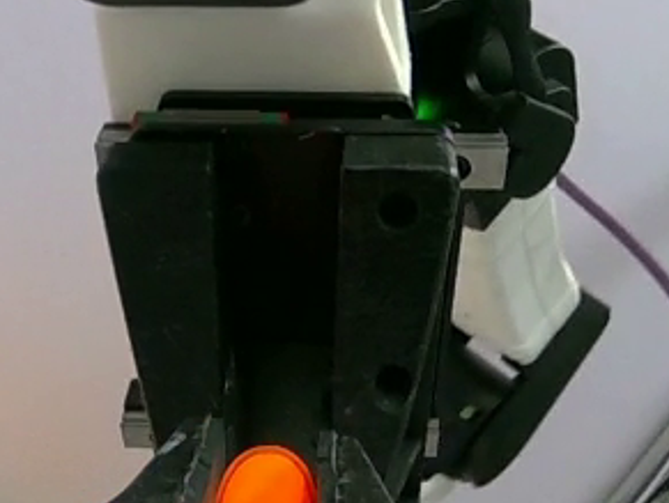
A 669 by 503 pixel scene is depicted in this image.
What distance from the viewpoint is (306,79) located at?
0.161 metres

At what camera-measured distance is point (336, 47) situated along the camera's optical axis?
0.160 metres

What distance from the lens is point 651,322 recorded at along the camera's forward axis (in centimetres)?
77.9

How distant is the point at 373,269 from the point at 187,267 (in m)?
0.032

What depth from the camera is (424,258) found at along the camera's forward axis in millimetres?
154

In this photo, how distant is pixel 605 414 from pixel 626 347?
0.203ft

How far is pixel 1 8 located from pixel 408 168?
0.717 metres

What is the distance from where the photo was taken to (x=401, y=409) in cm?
15.6

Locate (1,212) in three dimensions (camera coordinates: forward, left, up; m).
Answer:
(0.796, 0.294, 0.034)

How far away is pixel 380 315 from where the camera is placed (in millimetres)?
156

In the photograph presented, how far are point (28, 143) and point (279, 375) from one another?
26.49 inches

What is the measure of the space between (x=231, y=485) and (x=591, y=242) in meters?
0.684

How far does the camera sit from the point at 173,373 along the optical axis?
0.533 feet

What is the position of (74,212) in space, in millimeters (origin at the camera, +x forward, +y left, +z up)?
(793, 227, 33)

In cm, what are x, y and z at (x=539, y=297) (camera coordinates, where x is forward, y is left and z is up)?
(45.9, -10.3, -2.4)

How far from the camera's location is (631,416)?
2.593 feet

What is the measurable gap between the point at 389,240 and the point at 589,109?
0.643m

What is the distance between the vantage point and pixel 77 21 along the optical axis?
77.5 centimetres
